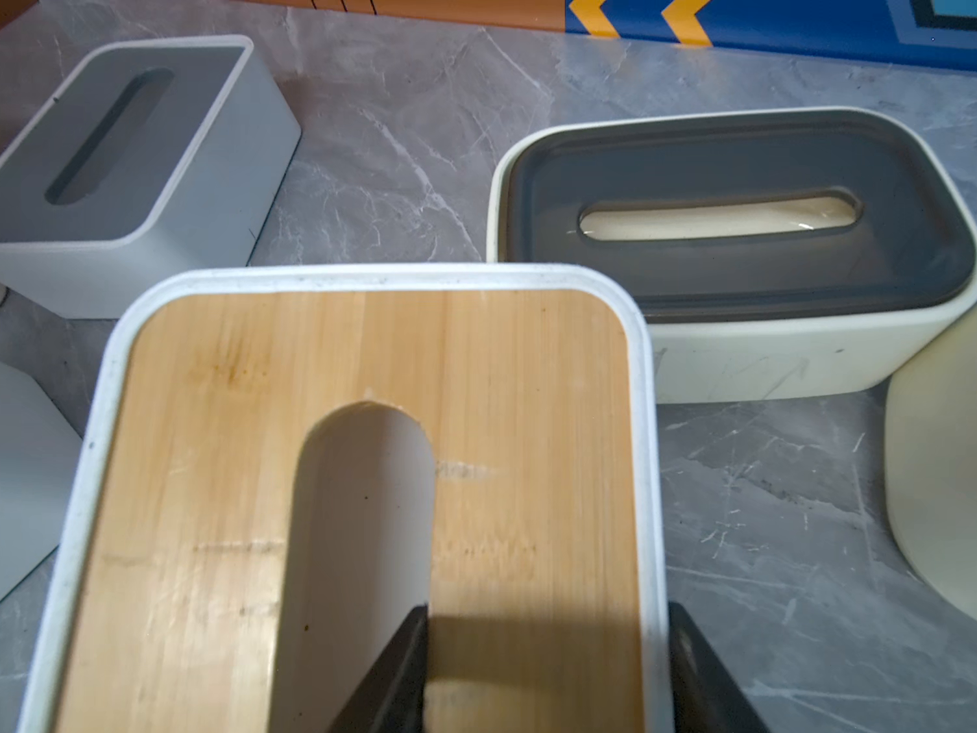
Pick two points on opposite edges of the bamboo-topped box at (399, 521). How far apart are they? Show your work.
True span ≈ 13.1 cm
Edges: (66, 521), (660, 521)
Span in the image = 660 − 66 = 594 px
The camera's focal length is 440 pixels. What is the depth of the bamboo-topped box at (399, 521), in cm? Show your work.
Depth = focal length × true span ÷ span in the image = 440 × 13.1 ÷ 594 = 9.7 cm
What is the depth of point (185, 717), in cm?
8.8
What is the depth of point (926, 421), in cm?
17.3
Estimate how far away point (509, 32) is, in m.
0.395
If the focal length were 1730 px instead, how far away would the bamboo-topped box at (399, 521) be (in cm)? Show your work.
Depth = focal length × true span ÷ span in the image = 1730 × 13.1 ÷ 594 = 38.2 cm
